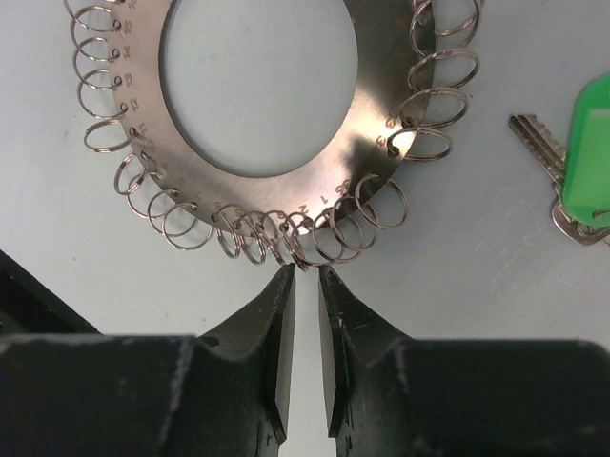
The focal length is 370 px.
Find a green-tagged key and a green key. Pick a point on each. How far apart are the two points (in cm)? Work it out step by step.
Green-tagged key: at (579, 171), depth ~ 12.5 cm
Green key: at (585, 189), depth ~ 12.5 cm
Gap in the image plane ~ 0.7 cm
Depth gap = 12.5 - 12.5 = 0.0 cm
Total distance = sqrt(gap in the image plane**2 + depth gap**2) = sqrt(0.7**2 + 0.0**2) = 0.7 cm
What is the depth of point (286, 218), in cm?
16.1
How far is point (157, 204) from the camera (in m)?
0.184
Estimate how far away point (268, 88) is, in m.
0.153
